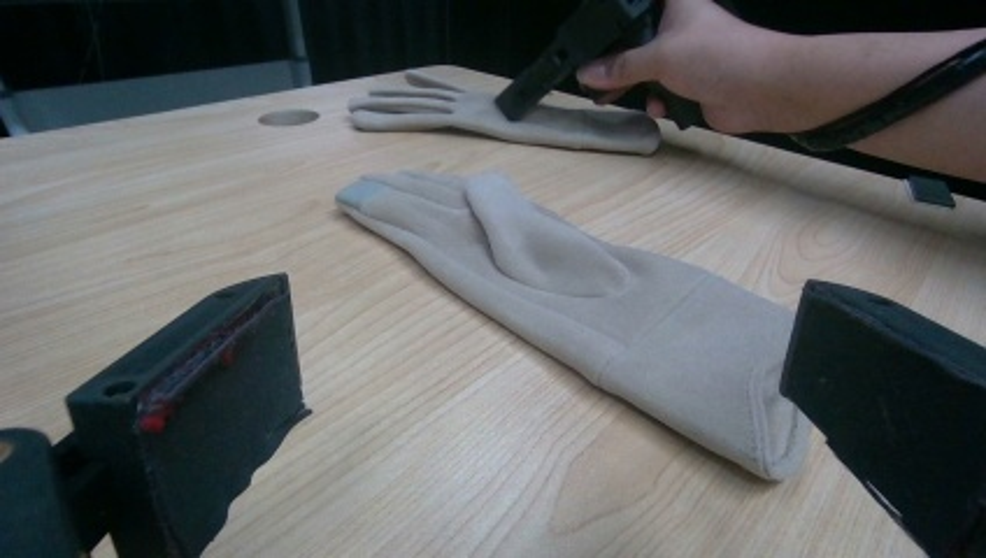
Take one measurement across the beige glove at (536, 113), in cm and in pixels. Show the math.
Physical size ≈ 24.6 cm
Endpoints: (354, 98), (656, 123)
Size in the image = √((656 - 354)² + (123 - 98)²) = 303 px
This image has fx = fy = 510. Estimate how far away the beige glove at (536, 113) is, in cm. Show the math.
Depth = focal length × physical size / size in the image = 510 × 24.6 / 303 = 41.4 cm
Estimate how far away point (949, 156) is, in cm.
25.4
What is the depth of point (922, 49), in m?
0.246
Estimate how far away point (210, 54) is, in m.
1.211
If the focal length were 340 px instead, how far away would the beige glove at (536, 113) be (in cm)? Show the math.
Depth = focal length × physical size / size in the image = 340 × 24.6 / 303 = 27.6 cm
